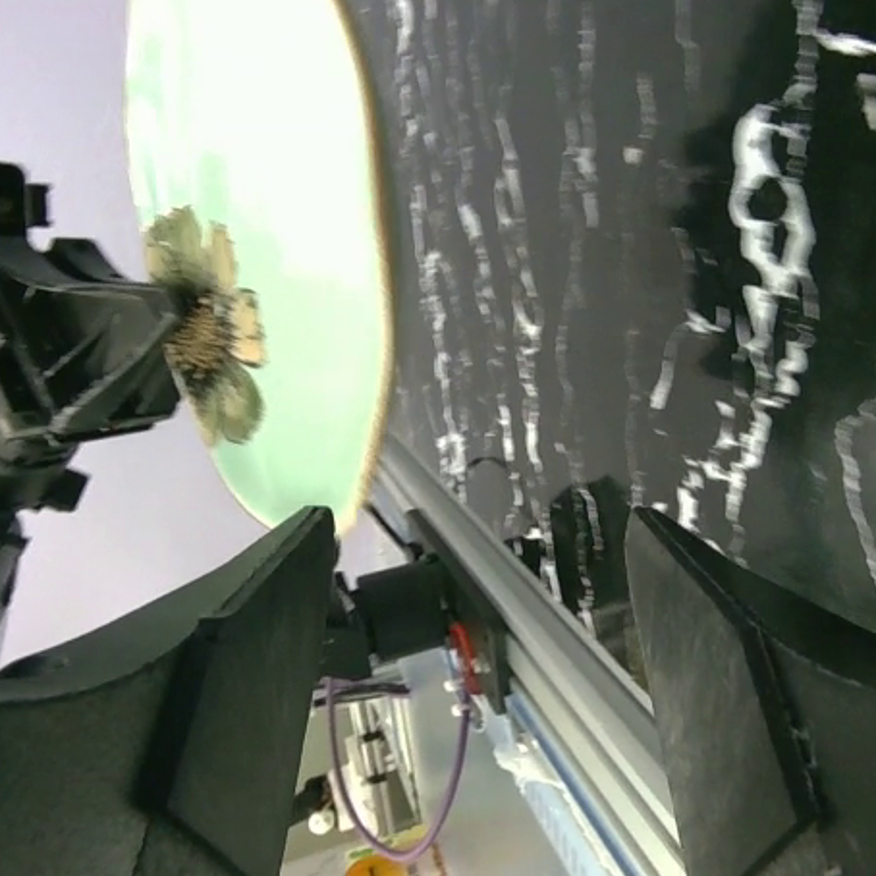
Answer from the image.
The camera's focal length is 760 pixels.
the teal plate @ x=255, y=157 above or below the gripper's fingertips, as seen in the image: above
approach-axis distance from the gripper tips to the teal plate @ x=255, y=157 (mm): 120
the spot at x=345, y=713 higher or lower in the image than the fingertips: lower
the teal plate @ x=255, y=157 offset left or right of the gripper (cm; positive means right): -6.5
